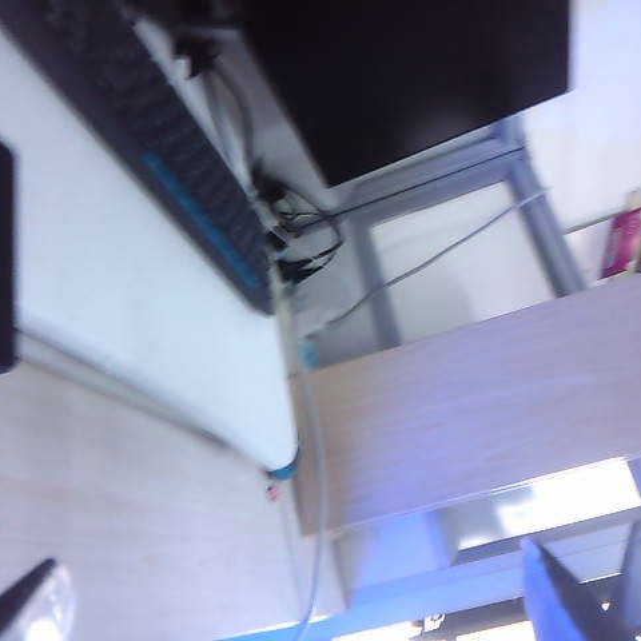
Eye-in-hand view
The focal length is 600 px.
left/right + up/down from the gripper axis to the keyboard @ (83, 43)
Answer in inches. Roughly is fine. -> left 6 in and up 2 in
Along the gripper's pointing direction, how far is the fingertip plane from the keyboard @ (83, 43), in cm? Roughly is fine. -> 35 cm
